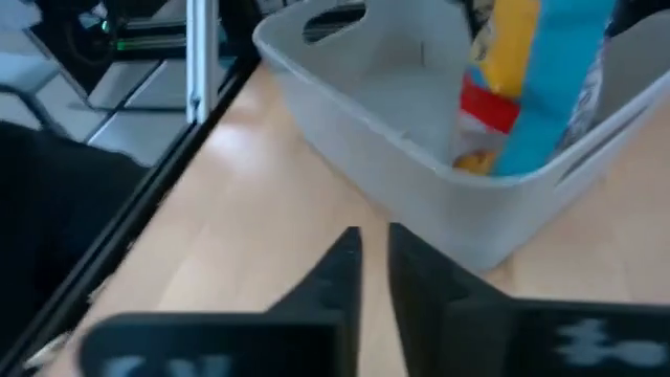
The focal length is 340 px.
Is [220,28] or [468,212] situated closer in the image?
[468,212]

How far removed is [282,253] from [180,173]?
0.428 feet

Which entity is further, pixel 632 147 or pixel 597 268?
pixel 632 147

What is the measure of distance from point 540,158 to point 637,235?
84mm

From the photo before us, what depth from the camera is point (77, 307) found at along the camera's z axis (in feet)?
0.68

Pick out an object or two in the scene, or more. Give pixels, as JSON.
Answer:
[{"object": "grey tray", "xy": [418, 147]}]

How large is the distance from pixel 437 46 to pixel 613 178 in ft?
0.53

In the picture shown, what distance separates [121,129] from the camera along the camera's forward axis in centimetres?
182.7

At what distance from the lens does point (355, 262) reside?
0.267 feet

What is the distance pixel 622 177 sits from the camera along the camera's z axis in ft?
0.62

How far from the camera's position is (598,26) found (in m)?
0.11

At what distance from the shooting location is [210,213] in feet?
0.77

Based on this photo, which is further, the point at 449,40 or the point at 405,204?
the point at 449,40

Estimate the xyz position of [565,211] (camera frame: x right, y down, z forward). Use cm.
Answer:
(12.5, 1.2, 18.4)

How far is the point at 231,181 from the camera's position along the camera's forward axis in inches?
9.87

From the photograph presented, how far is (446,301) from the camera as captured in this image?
0.06 m

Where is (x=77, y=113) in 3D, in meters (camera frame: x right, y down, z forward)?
(-1.546, -0.451, 2.042)

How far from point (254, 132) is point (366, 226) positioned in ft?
0.45
